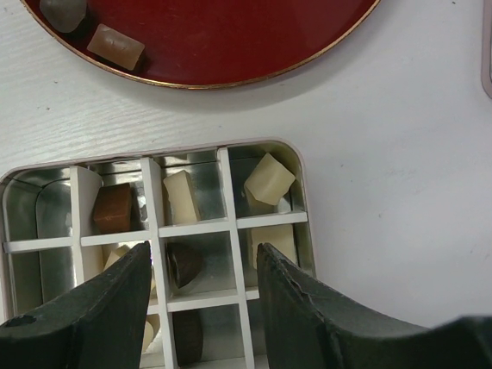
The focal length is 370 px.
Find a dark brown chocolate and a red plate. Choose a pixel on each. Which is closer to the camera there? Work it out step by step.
Dark brown chocolate: pixel (113, 203), depth ≈ 23.8 cm
Red plate: pixel (222, 43), depth ≈ 27.1 cm
Depths: 23.8 < 27.1
Closer: dark brown chocolate
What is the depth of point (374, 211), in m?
0.27
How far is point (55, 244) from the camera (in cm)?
21.5
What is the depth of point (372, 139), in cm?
26.9
